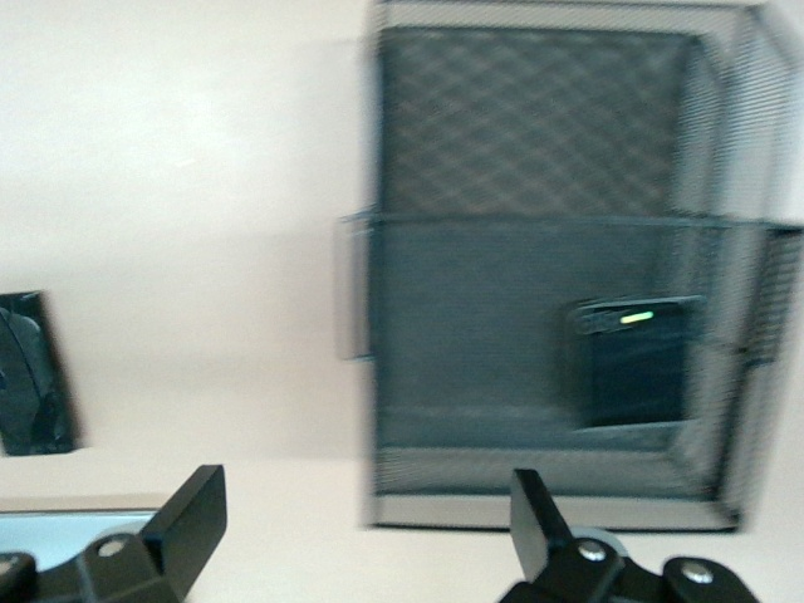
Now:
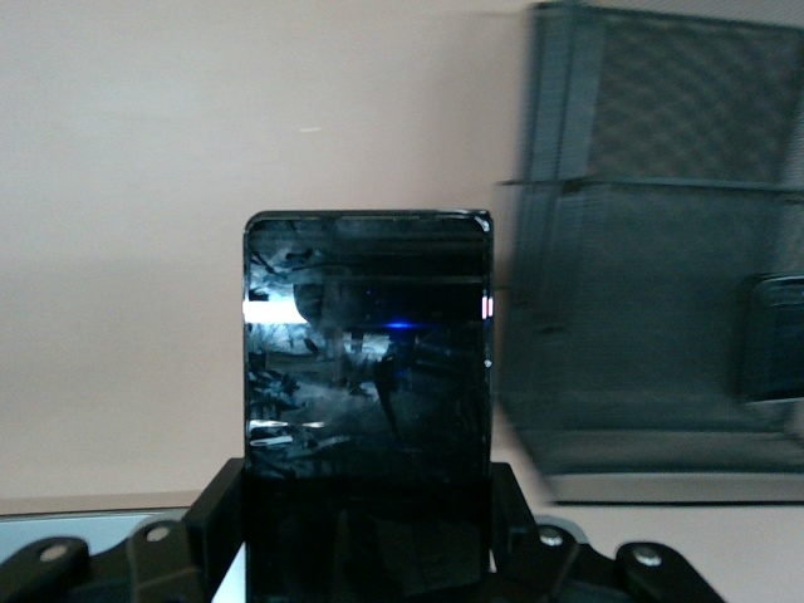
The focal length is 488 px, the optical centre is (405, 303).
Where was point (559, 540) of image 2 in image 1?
on the gripper
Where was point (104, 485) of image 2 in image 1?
[36, 488]
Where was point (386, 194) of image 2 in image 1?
[261, 220]
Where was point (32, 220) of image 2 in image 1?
out of view
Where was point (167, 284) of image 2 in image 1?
[72, 308]
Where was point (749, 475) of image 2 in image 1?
[589, 501]
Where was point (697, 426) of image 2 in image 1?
[585, 444]
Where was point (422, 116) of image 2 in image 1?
[288, 144]
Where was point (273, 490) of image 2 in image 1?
moved
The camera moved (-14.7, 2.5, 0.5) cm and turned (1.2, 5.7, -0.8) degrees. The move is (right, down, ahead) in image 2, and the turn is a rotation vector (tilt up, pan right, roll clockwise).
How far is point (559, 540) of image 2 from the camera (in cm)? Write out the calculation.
Same point in image 1: it moves with the camera, so can't triangulate
Depth by eye ~ 10.7 cm
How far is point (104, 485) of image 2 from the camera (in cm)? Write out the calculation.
Same point in image 1: (36, 488)
Lens distortion: small
Without the rotation = (36, 488) rotated by (-1.2, -5.7, 0.8) degrees = (-54, 511)
Shift in x = -54 - 104 = -158 px
Pixels from centre = -54 - 405 = -459 px
Depth = (focal length * move right - pixels from centre * move ahead) / shift = (488 * (-14.7) - (-459) * 0.5) / (-158) = (-7173.6 - (-229.5)) / (-158) = -6944.1 / (-158) = 44.0 cm
